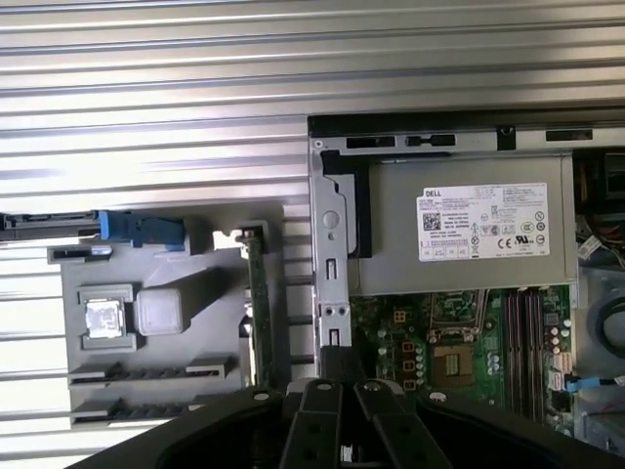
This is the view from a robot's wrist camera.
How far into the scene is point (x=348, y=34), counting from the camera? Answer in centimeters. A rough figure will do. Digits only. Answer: 38
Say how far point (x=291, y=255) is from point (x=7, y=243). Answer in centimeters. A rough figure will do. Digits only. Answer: 22
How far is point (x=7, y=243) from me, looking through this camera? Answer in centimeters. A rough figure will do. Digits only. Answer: 23
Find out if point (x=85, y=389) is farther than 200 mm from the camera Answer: Yes.
